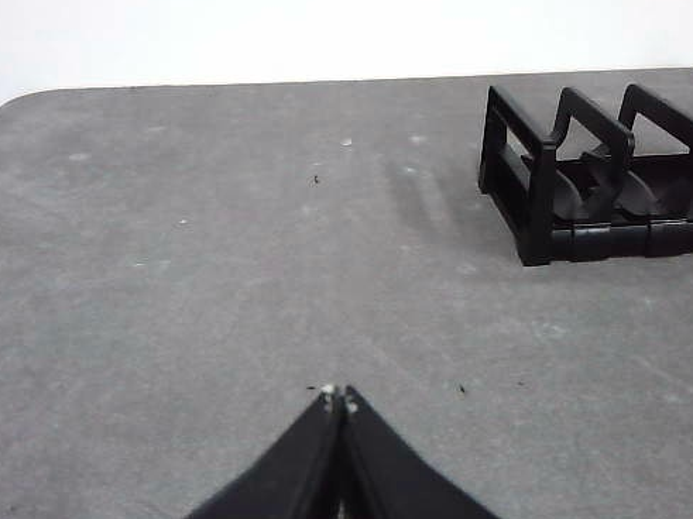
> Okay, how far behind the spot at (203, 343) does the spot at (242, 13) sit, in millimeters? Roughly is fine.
376 millimeters
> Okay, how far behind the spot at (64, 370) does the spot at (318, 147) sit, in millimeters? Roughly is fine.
256 millimeters
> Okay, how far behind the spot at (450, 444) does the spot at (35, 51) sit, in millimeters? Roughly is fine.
441 millimeters
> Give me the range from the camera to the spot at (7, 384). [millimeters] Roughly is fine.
314 millimeters
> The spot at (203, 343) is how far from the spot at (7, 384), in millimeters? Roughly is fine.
96 millimeters
